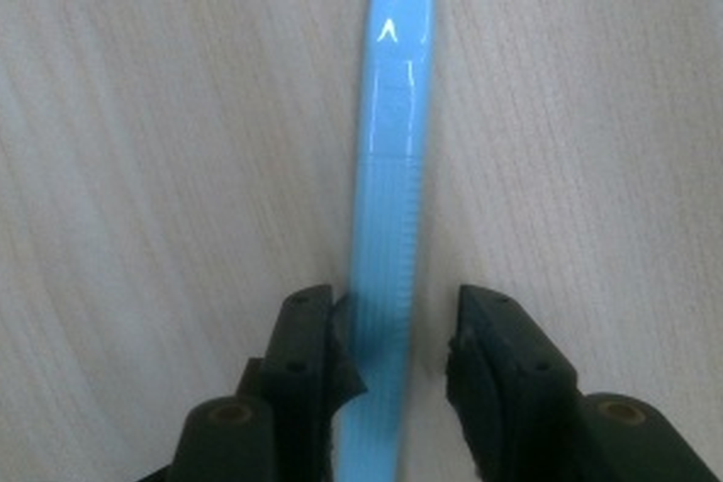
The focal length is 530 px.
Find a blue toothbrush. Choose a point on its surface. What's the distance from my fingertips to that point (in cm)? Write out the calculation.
Where the fingertips would meet: pixel (389, 322), depth ≈ 11.2 cm
Blue toothbrush: pixel (400, 27), depth ≈ 9.5 cm
Ahead = object depth − fingertip depth = 9.5 − 11.2 = -1.7 cm
Right of the fingertips ≈ 0.1 cm
Down from the fingertips ≈ -5.4 cm
Straight-line distance = √(ahead² + right² + down²) = √((-1.7)² + 0.1² + (-5.4)²) = 5.7 cm
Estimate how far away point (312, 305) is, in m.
0.094
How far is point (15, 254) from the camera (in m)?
0.112
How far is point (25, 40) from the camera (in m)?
0.102
